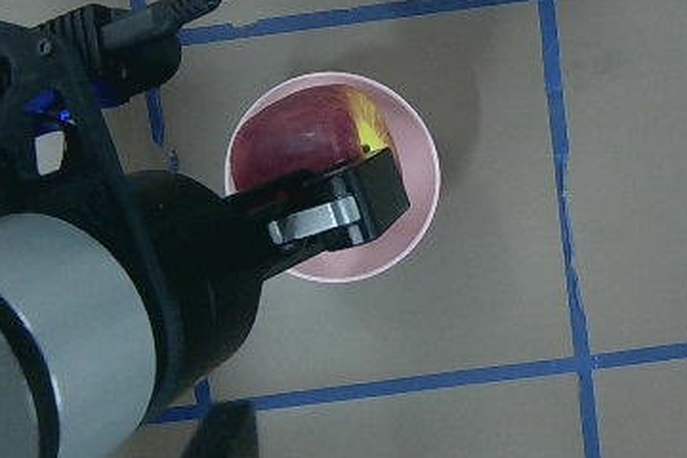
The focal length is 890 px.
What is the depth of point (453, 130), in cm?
54.1
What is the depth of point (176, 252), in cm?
28.1
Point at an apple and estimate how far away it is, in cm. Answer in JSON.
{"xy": [323, 126], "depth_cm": 47.2}
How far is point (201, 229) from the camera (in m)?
0.30
